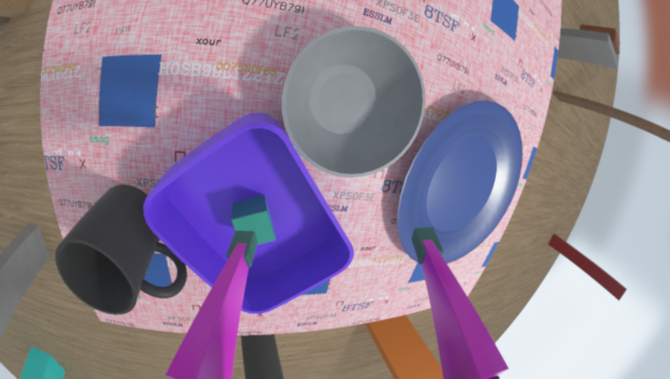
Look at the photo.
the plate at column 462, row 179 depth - 0.304 m
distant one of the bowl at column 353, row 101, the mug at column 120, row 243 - The bowl
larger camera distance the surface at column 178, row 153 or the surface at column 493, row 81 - The surface at column 493, row 81
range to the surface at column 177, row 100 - 0.172 m
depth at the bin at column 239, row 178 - 0.215 m
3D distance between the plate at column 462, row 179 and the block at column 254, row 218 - 0.260 m
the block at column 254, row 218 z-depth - 0.201 m
